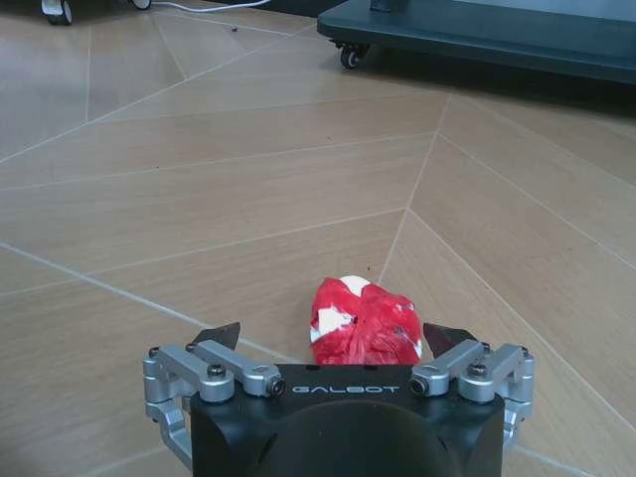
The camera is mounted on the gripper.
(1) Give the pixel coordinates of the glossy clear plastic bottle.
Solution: not in this picture
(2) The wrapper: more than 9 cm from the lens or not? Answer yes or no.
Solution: yes
